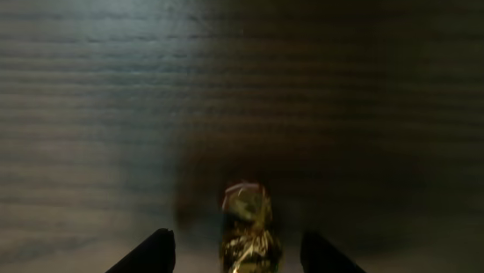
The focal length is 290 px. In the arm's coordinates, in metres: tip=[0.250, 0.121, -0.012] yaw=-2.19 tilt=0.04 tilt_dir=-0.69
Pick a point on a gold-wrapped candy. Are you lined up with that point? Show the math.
Gold-wrapped candy: at (246, 238)
Where the gripper would land: (242, 231)
Offset right in the picture: about 0.002 m
Offset up in the picture: about 0.004 m
Picture right, in the arm's axes = (cos(yaw), sin(yaw)) = (cos(-2.19), sin(-2.19)) = (-0.580, -0.814)
Picture up, in the arm's axes = (-sin(yaw), cos(yaw)) = (0.814, -0.580)
Move = offset right * picture right + offset up * picture up = 0.002 * (-0.580, -0.814) + 0.004 * (0.814, -0.580) = (0.002, -0.004) m
Goal = tip + move = (0.250, 0.121) + (0.002, -0.004) = (0.252, 0.117) m
Length of the move = sqrt(0.002^2 + (-0.004)^2) = 0.004 m
Lined up (within 0.02 m)? 0.004 < 0.02, so yes
